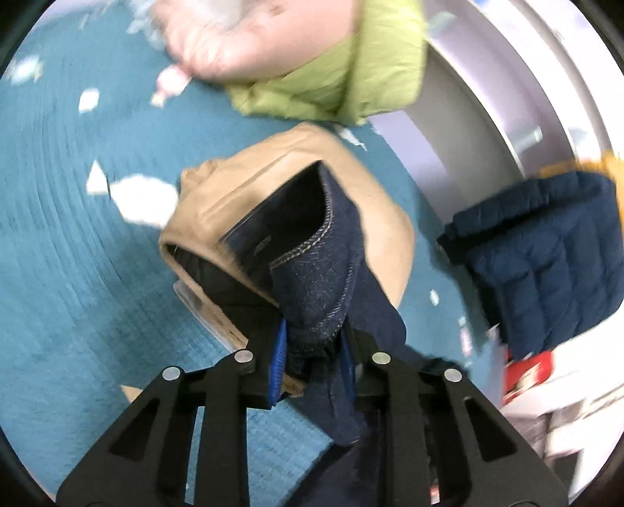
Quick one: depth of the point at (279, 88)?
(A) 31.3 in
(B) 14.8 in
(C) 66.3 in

B

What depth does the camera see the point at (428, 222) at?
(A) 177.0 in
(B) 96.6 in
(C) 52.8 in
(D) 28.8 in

D

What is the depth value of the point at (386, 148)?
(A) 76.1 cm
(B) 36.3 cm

A

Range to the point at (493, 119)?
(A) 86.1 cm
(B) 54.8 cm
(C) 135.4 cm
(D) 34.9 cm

B

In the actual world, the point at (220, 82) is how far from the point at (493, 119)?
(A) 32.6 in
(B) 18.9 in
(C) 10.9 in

A

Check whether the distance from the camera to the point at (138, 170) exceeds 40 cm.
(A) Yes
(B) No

B

